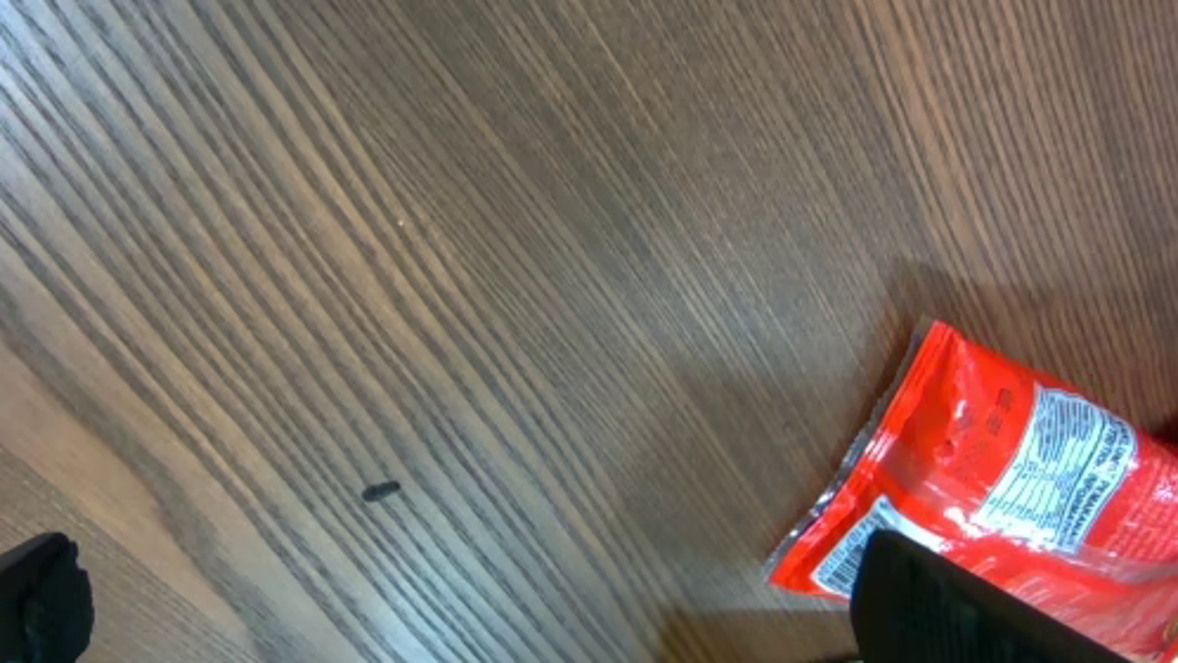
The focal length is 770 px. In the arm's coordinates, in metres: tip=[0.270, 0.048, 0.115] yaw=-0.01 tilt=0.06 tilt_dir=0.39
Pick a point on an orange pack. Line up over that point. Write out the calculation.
Orange pack: pixel (994, 467)
Going straight down, the gripper lands at: (445, 228)
Error right in the image ≈ 0.171 m
Error up in the image ≈ -0.075 m
Image right, in the arm's axes = (cos(yaw), sin(yaw)) = (cos(-0.01), sin(-0.01)) = (1.000, -0.010)
Image up, in the arm's axes = (-sin(yaw), cos(yaw)) = (0.010, 1.000)
Move = error right · image right + error up · image up = 0.171 · (1.000, -0.010) + (-0.075) · (0.010, 1.000) = (0.170, -0.077) m
Goal = tip + move = (0.270, 0.048) + (0.170, -0.077) = (0.440, -0.029) m
Distance to move = √(0.170² + (-0.077)²) = 0.187 m
Lined up before the move (within 0.02 m)? 0.187 ≥ 0.02, so no
